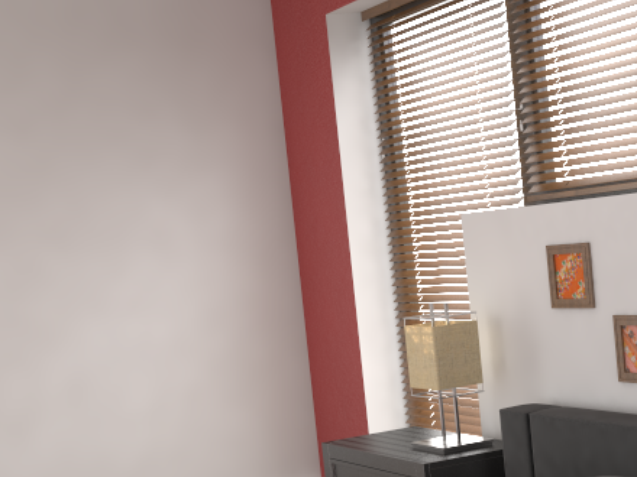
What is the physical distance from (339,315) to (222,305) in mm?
539

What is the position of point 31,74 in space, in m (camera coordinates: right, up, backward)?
(-1.22, 0.70, -5.43)

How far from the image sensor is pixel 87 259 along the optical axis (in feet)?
18.1

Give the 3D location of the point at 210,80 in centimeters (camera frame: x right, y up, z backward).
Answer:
(-49, 71, -581)

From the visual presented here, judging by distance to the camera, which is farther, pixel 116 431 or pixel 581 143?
pixel 116 431

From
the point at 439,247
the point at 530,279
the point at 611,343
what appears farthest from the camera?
the point at 439,247

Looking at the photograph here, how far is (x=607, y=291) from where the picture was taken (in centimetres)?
395

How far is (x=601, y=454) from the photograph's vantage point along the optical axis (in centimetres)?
373

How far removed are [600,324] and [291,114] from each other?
2.28 m

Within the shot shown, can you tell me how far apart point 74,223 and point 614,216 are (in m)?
2.49

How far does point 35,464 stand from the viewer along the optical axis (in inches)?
211

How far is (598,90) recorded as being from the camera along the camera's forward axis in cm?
435

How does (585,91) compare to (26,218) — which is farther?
(26,218)

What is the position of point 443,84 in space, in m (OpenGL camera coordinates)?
(0.47, 0.59, -5.10)

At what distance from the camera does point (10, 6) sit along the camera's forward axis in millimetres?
5406

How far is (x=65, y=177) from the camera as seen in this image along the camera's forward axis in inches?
216

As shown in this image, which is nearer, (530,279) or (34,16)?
(530,279)

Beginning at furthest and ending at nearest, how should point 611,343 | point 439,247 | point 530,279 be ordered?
point 439,247 → point 530,279 → point 611,343

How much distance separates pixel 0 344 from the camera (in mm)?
5308

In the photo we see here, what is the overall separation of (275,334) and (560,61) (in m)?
2.02

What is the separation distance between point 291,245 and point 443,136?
3.57 feet

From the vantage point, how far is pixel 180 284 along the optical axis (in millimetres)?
5693

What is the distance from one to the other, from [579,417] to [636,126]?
3.21 ft
